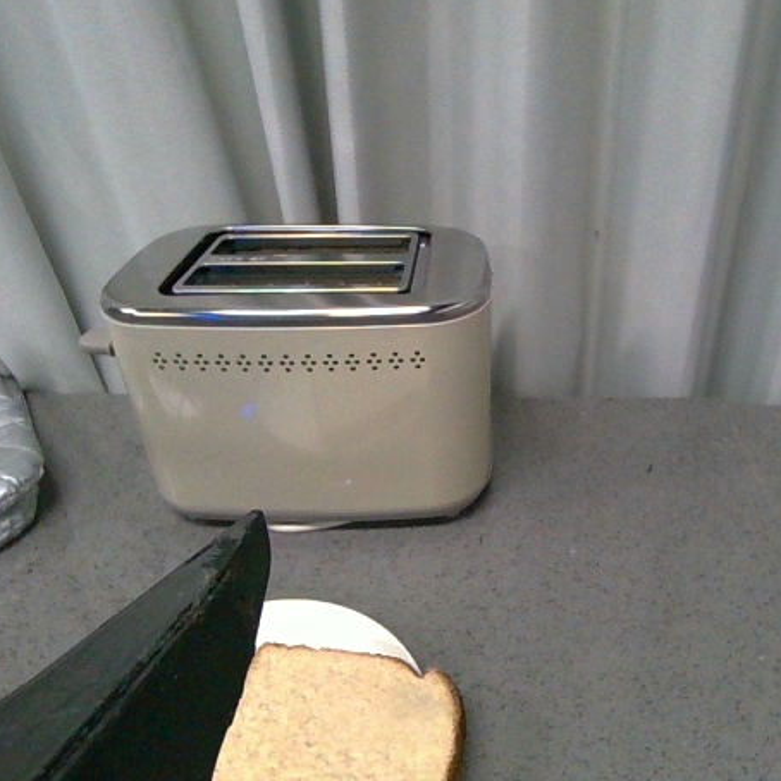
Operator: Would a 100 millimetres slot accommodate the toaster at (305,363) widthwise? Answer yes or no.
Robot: no
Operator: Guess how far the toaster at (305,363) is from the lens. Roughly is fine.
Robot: Roughly 42 centimetres.
